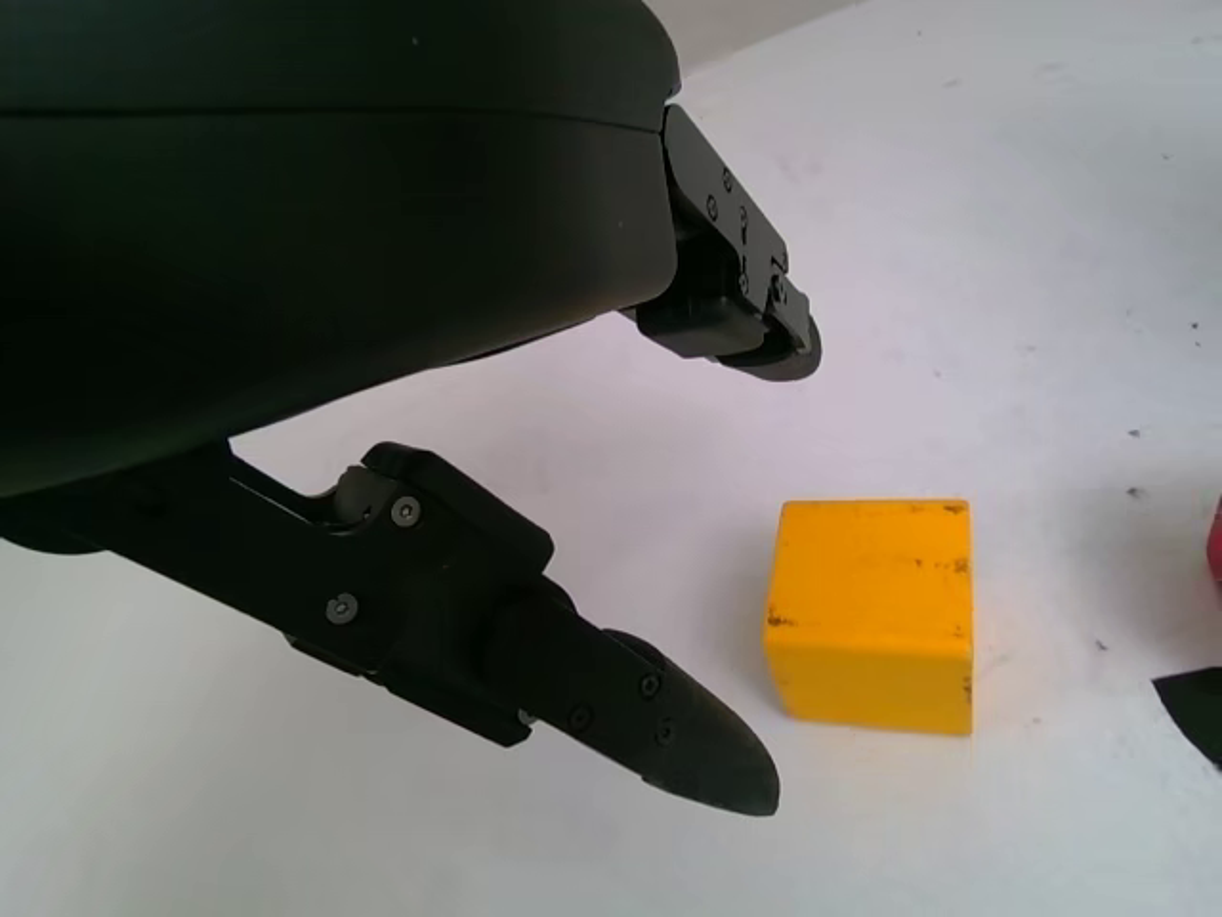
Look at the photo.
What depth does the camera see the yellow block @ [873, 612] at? 189 millimetres from the camera.
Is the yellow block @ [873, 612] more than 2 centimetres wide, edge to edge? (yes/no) Yes.
